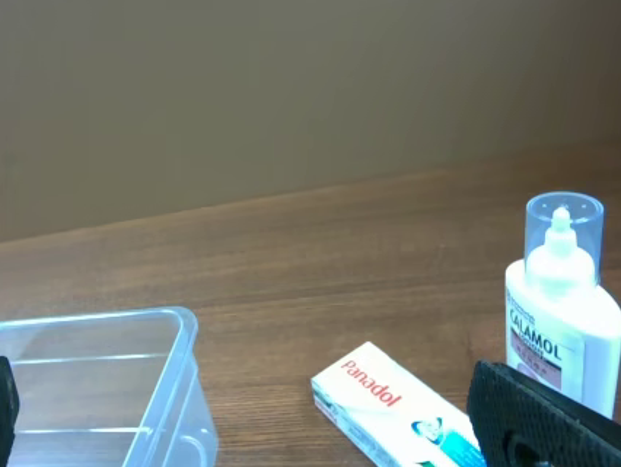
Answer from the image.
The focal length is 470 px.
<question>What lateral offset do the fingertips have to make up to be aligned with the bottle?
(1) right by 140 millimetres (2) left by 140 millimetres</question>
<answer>(1) right by 140 millimetres</answer>
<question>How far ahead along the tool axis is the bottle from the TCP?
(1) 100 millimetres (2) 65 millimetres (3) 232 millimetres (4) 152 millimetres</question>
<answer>(1) 100 millimetres</answer>
